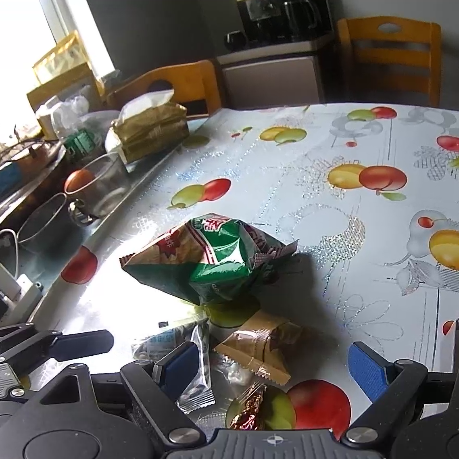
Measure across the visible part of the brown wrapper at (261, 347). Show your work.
Real size ~ 4.5 cm
Edge pixels: (249, 369), (278, 317)
Size in the image = sqrt((278 - 249)**2 + (369 - 317)**2) = 60 px
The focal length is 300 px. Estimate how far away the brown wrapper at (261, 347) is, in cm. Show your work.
Depth = focal length * real size / size in the image = 300 * 4.5 / 60 = 22.5 cm
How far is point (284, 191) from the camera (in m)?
0.37
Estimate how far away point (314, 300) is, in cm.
26.4
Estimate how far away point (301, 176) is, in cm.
38.8
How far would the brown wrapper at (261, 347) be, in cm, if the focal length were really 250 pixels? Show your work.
Depth = focal length * real size / size in the image = 250 * 4.5 / 60 = 18.8 cm
